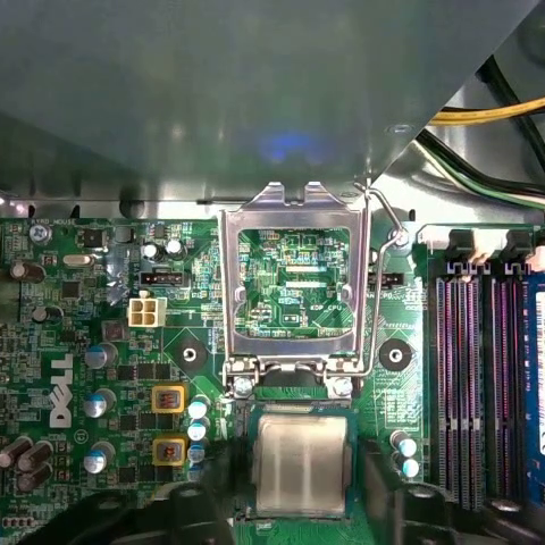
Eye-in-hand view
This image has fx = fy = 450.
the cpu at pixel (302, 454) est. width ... 3.1 cm
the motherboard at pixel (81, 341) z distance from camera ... 16.3 cm
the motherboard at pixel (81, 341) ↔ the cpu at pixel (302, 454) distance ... 8.9 cm
